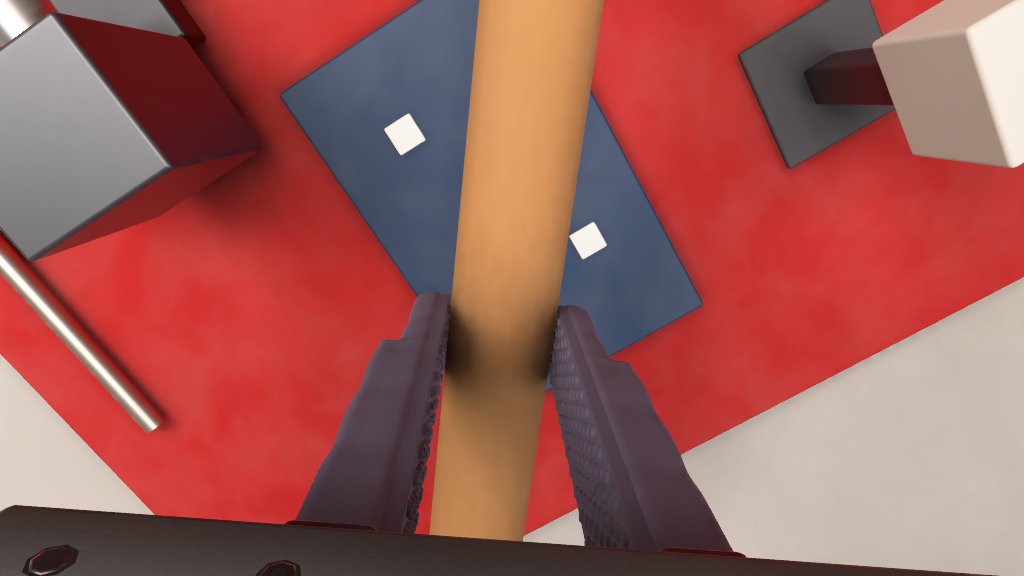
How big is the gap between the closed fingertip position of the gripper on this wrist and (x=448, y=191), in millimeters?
136

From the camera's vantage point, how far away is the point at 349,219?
1.093 feet

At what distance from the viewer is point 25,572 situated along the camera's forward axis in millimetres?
63

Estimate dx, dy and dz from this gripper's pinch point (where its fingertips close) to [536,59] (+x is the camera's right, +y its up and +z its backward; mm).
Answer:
(11, 77, 47)

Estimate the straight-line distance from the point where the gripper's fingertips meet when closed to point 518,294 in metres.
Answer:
0.030

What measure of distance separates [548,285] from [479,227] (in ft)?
0.093

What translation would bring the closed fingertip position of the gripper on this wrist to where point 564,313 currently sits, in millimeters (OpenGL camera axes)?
(22, 7, 11)

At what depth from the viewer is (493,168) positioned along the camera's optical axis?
0.171m

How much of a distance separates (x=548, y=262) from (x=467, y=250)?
0.99 inches

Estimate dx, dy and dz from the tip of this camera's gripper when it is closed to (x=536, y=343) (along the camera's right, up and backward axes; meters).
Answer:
(0.012, -0.003, 0.018)

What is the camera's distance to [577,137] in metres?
0.175

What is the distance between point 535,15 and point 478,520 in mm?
160

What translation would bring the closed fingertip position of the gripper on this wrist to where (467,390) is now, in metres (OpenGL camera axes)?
(-0.010, -0.018, 0.015)

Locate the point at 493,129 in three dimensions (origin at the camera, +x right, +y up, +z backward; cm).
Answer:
(-0.5, 4.5, -16.9)

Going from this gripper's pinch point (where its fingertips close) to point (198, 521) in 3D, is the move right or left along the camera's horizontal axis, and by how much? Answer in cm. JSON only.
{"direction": "left", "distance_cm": 3.4}

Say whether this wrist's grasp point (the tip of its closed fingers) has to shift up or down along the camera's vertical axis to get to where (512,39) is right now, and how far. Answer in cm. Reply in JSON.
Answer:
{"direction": "up", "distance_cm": 8.2}

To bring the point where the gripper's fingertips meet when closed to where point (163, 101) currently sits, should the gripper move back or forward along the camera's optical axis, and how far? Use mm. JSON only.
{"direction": "forward", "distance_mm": 22}

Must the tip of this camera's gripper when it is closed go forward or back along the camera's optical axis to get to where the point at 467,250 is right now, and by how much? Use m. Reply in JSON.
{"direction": "back", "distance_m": 0.025}

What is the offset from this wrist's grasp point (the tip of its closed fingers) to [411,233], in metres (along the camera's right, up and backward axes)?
(-0.051, 0.045, -0.121)

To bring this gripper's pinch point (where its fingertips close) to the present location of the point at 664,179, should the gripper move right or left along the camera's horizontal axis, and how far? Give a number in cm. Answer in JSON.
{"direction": "right", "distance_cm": 8.9}
